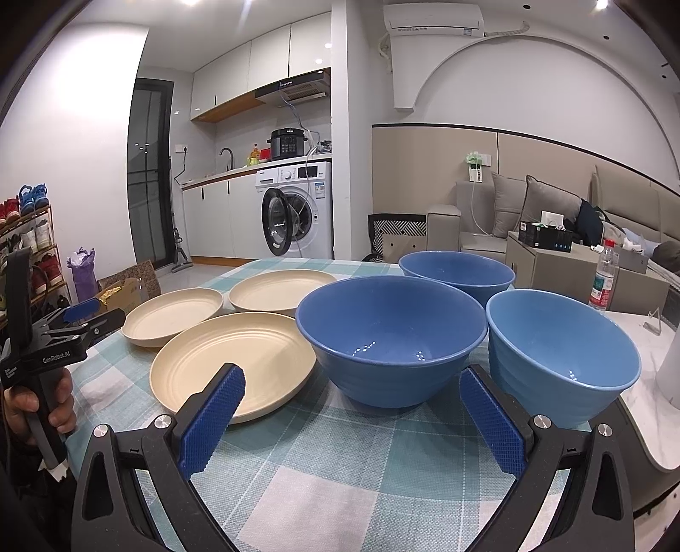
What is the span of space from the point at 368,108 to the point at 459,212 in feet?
4.016

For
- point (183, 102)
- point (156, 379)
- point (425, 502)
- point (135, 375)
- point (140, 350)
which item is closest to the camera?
point (425, 502)

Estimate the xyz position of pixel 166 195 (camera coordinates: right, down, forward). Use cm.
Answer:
(-193.3, -102.7, 206.2)

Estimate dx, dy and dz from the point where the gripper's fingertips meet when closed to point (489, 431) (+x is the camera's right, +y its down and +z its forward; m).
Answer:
(0.050, 0.014, -0.053)

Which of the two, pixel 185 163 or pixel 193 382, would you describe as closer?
pixel 193 382

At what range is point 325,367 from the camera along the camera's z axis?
7.52 inches

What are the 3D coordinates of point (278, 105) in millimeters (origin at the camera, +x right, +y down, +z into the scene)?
(-734, -1878, 2011)

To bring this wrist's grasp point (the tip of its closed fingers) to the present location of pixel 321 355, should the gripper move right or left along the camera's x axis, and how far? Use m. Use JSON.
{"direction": "left", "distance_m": 0.023}

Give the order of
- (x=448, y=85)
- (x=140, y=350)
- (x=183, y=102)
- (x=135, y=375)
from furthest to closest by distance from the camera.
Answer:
(x=183, y=102) > (x=448, y=85) > (x=140, y=350) > (x=135, y=375)

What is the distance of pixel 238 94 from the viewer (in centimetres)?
175.9

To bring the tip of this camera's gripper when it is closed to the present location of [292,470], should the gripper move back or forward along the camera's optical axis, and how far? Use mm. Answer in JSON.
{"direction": "forward", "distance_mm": 30}

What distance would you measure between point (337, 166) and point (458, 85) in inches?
51.66

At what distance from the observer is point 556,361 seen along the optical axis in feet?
0.702

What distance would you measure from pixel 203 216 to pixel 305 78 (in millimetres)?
1641

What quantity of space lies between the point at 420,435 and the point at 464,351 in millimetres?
89

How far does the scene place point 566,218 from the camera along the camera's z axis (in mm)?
1142

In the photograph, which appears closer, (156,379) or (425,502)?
(425,502)

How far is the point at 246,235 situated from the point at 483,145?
214.0 cm

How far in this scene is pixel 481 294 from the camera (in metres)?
0.273

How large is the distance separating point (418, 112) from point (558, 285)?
1843 millimetres

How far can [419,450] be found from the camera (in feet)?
0.572

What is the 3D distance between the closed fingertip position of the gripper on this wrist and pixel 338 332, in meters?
0.142

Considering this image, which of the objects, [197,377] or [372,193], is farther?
[372,193]

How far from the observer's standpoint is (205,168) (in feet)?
8.043

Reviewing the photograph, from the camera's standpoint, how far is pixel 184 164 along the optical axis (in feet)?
7.084

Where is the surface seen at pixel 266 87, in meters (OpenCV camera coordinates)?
(-0.757, -1.834, 1.674)

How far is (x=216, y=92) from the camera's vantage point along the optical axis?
5.935ft
